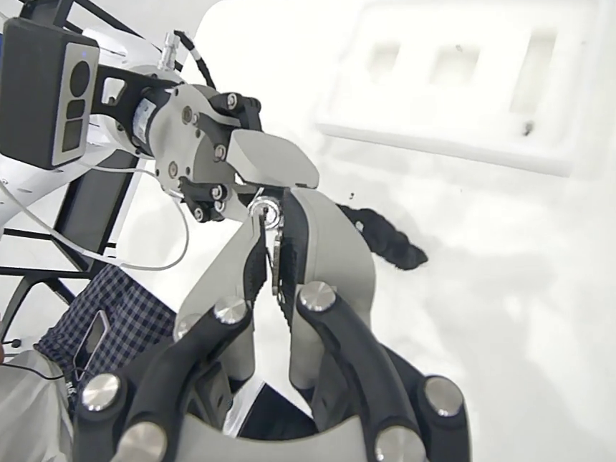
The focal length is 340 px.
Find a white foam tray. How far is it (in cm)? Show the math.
Position in the image: (467, 86)
Endpoints: (353, 40), (582, 81)
Size in the image = √((582 − 353)² + (81 − 40)²) = 233 px
Physical size ≈ 27.8 cm
Distance = focal length × physical size ÷ size in the image = 340 × 27.8 ÷ 233 = 40.6 cm
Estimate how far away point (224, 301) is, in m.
0.089
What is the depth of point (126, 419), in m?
0.062
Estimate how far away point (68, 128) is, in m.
0.178
